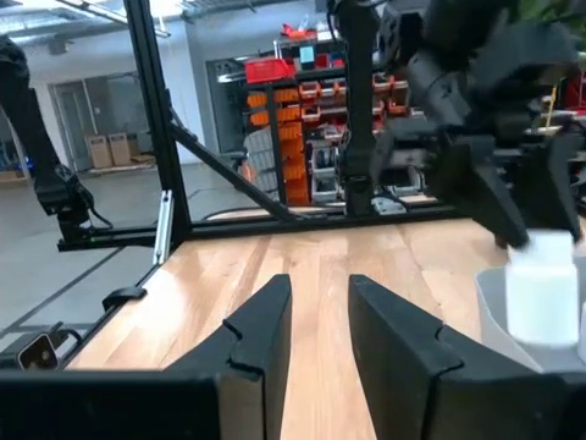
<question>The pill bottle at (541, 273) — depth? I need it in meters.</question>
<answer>0.258 m</answer>
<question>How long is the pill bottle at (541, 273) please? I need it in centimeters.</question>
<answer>7.7 cm</answer>
